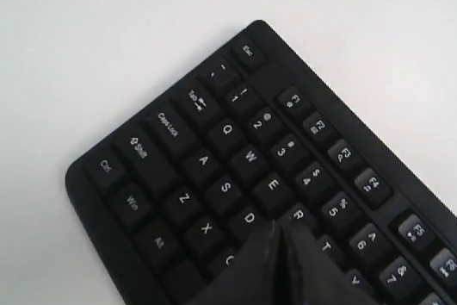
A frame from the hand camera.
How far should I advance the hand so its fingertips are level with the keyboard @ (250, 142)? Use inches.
Something like 4.0 in.
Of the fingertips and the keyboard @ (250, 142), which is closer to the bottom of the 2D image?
The fingertips are nearer the bottom of the 2D image than the keyboard @ (250, 142).
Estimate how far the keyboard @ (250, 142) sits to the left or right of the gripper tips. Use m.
It comes to 0.013 m to the left.
